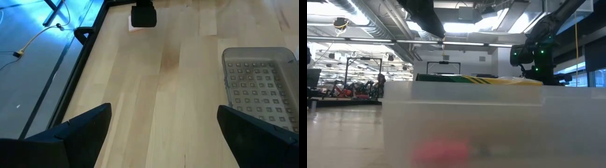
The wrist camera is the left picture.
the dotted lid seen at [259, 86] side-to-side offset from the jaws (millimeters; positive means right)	206
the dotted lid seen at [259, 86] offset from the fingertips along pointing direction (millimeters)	185
